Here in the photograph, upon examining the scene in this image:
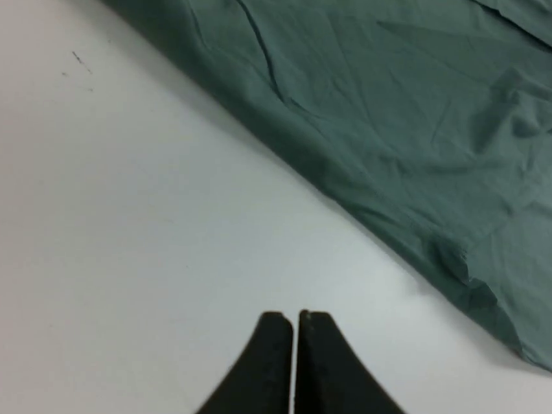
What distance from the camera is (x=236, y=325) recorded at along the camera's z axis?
0.31 m

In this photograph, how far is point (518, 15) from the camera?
58.1cm

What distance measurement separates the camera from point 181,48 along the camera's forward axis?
1.096 feet

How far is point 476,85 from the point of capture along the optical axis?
502 millimetres

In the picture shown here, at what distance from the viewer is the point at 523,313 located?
1.425 ft

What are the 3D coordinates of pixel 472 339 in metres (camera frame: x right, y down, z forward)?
(0.137, 0.092, 0.406)

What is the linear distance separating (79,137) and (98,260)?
0.06m

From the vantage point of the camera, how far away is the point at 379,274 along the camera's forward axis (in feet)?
1.25

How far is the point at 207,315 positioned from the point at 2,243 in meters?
0.10

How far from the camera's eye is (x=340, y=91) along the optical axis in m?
0.41

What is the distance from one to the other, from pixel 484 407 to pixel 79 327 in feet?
0.89

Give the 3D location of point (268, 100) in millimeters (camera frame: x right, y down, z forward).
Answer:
(-5, -66, 359)

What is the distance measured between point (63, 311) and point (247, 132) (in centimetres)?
15.1

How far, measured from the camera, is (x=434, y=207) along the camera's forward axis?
0.42 metres

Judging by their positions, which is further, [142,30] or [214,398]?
[142,30]

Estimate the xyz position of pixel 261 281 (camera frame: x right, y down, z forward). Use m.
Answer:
(-0.008, 0.042, 0.330)

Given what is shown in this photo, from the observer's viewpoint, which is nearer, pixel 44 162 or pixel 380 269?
pixel 44 162

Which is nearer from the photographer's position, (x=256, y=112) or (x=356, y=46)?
(x=256, y=112)

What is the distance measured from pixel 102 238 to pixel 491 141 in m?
0.33

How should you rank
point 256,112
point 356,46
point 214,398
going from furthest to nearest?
point 356,46 → point 256,112 → point 214,398

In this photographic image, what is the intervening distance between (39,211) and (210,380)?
0.12 meters

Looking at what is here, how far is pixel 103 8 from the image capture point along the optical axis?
1.074 feet

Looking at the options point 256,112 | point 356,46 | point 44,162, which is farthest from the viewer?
point 356,46
